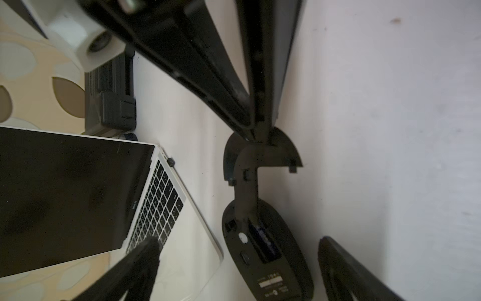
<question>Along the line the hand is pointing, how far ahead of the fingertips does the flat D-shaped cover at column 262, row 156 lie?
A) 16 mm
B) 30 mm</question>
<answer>B</answer>
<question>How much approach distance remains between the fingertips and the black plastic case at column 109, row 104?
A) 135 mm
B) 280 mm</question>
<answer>B</answer>
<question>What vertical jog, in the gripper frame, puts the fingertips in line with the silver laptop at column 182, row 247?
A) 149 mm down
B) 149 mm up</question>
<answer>A</answer>
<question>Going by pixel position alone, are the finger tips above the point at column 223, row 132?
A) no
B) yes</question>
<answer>A</answer>
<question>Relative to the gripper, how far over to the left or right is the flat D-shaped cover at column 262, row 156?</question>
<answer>14 mm to the right</answer>
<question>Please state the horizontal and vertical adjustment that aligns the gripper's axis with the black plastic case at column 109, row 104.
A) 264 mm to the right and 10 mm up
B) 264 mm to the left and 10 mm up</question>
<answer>B</answer>
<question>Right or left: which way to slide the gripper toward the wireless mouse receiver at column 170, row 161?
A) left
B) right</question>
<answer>A</answer>
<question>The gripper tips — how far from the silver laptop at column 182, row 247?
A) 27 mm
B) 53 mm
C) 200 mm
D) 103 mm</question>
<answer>C</answer>
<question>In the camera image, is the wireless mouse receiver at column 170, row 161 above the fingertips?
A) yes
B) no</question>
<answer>A</answer>
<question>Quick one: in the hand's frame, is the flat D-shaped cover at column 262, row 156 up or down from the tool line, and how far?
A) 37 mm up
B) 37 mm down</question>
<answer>A</answer>
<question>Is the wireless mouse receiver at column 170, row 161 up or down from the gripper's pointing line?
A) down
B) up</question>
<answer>A</answer>
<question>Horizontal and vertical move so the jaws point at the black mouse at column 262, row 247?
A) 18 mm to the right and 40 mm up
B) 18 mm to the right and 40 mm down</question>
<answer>B</answer>
